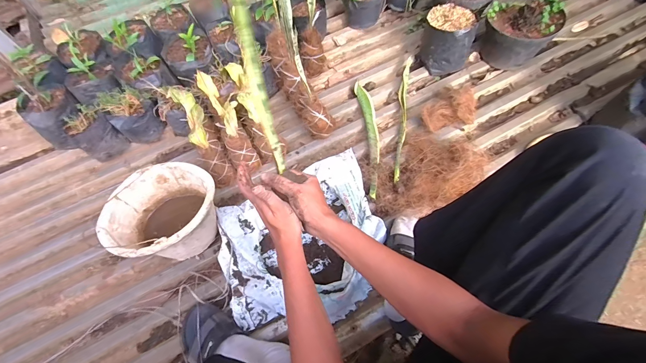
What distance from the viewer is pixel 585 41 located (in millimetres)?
998

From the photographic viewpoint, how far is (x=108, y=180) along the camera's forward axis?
90.3cm

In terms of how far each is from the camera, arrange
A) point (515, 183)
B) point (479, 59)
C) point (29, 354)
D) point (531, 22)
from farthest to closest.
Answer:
point (479, 59)
point (531, 22)
point (29, 354)
point (515, 183)

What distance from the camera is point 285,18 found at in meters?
0.768

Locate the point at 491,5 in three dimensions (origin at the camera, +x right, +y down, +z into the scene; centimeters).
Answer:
(53.0, -55.2, 92.1)

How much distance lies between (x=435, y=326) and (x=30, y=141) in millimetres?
1341

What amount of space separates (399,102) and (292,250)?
0.691m

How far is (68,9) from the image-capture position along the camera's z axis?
50.25 inches

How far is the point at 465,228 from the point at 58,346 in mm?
937

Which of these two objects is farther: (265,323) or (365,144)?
(365,144)

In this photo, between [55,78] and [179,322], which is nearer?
[179,322]

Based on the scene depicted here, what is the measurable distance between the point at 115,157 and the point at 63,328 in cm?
47.8

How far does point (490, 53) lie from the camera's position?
96.4 cm

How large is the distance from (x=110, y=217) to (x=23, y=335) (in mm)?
364

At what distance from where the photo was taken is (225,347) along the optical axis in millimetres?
607

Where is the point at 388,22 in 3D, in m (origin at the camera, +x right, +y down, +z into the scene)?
(0.247, -0.597, 1.102)

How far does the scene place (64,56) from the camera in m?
0.917

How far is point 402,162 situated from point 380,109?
0.211 meters

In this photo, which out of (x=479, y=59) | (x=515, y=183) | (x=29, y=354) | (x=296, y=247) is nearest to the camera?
(x=515, y=183)

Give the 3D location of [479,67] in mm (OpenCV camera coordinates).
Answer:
(547, -400, 1027)

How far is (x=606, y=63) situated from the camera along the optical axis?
3.289 feet

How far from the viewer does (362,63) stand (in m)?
1.020

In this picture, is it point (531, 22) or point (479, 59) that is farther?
point (479, 59)
